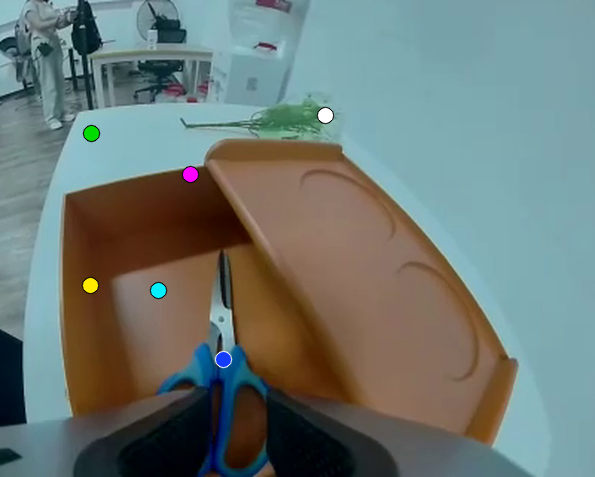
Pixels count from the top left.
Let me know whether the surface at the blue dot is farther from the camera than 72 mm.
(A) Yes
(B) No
A
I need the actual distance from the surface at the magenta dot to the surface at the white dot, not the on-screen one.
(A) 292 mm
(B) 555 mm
A
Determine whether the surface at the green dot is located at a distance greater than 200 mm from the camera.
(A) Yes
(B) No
A
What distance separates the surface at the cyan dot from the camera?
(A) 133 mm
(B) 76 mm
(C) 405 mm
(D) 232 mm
A
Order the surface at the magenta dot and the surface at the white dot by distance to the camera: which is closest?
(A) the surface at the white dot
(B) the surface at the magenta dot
B
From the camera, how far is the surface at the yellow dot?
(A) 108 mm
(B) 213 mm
A
